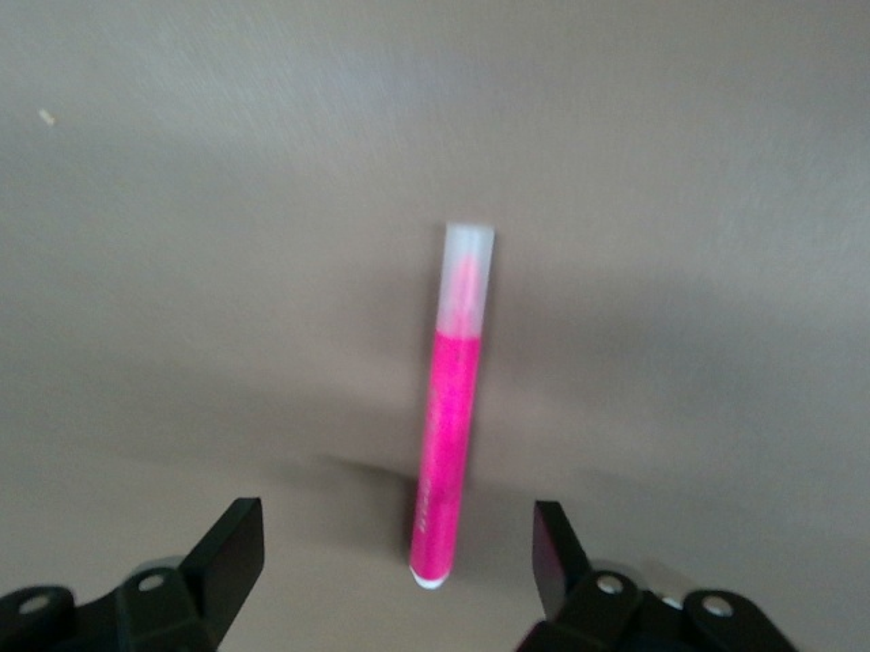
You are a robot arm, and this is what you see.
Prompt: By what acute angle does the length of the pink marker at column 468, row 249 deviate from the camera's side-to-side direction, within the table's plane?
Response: 84°

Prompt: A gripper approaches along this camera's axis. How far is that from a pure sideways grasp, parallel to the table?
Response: 76°

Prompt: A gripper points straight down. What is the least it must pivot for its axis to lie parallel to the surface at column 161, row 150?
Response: 90°

